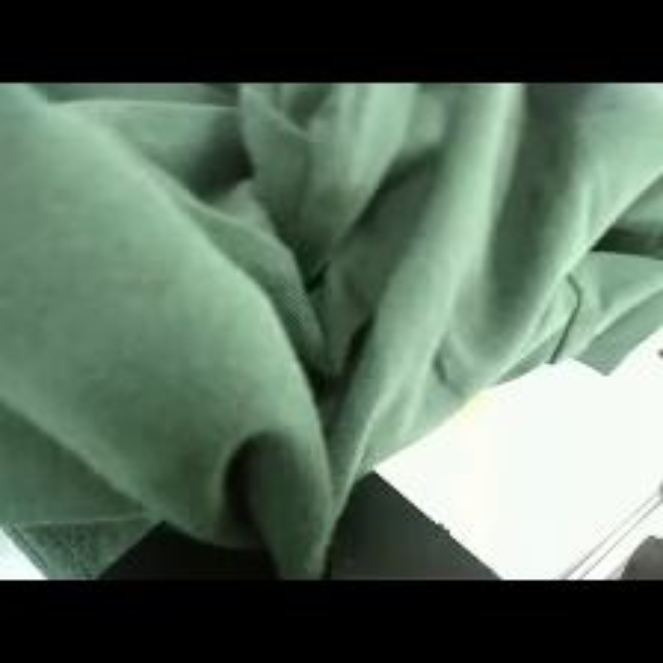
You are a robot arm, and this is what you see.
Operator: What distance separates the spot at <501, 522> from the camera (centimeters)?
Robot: Approximately 39 centimeters.
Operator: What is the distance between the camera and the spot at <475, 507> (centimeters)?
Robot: Approximately 37 centimeters.
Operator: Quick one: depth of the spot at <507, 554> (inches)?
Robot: Approximately 16 inches.
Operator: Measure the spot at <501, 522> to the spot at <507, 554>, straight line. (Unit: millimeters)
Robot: Approximately 25 millimeters.
